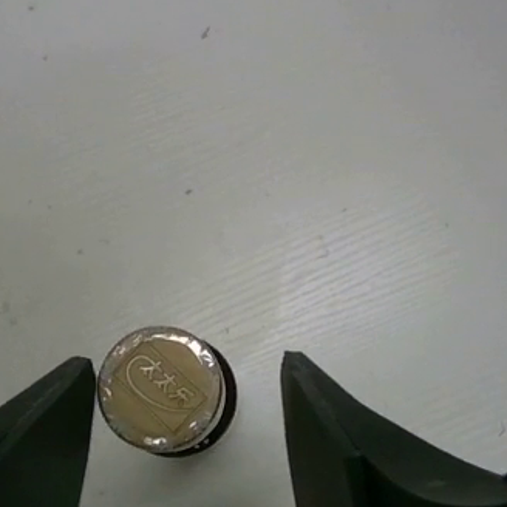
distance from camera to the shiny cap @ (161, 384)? 13.6 cm.
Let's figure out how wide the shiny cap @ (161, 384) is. 2.8 cm.
